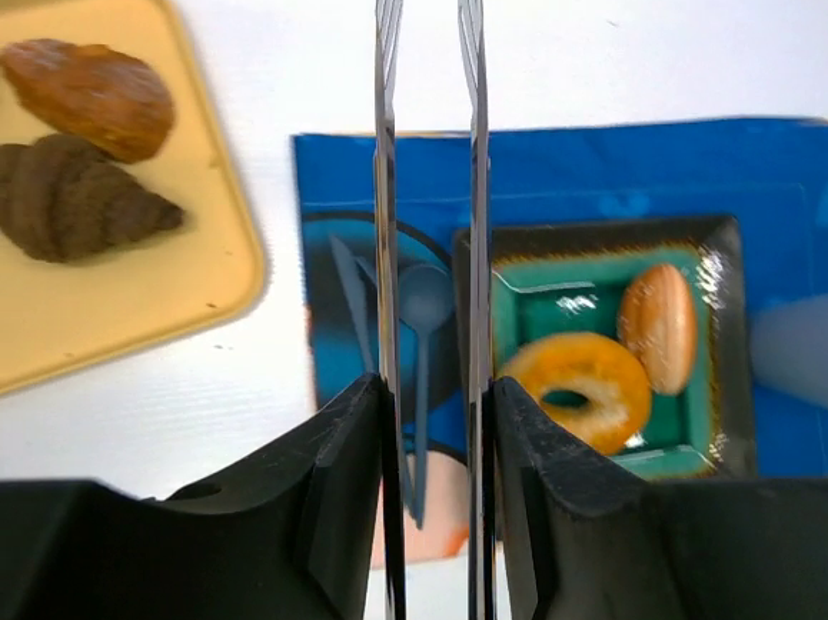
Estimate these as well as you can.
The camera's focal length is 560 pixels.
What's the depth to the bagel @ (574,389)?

34.2 cm from the camera.

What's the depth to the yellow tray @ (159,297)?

34.6 cm from the camera.

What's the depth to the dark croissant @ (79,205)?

29.8 cm from the camera.

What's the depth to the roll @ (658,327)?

34.9 cm from the camera.

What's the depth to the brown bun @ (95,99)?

31.6 cm from the camera.

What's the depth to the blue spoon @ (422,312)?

36.8 cm from the camera.

